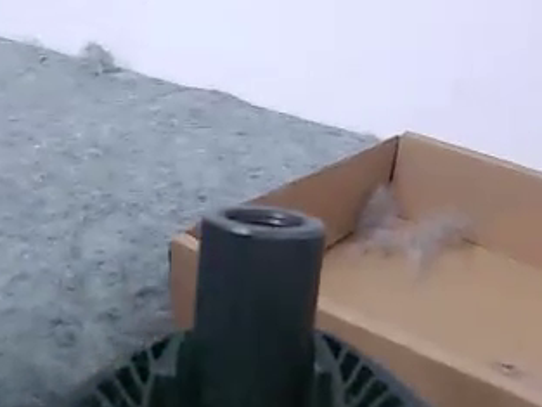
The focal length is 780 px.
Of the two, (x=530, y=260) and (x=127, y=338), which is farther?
(x=530, y=260)

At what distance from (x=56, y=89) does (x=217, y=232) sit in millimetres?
416

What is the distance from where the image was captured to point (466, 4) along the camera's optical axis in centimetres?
42.6

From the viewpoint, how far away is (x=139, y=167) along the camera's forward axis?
1.314 feet

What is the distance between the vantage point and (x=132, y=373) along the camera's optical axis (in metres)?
0.111

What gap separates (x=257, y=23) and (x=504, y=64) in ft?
0.522

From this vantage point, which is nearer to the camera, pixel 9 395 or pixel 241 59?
pixel 9 395

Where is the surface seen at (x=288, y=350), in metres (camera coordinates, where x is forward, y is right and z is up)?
(0.115, 0.003, -0.022)

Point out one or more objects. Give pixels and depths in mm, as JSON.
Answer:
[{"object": "upright sleeve", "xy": [253, 295], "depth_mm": 112}]

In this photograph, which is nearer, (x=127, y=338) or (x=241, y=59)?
(x=127, y=338)

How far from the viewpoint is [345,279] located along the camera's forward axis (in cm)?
31.7

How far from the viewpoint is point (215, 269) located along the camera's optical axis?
114 millimetres

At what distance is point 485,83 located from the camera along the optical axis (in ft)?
1.423

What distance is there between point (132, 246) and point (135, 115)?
161mm

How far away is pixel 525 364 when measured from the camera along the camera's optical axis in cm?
27.3

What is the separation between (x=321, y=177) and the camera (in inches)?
12.50

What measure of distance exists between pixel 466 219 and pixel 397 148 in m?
0.045

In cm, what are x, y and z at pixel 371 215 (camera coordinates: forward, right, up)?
(35.5, 4.6, -0.6)
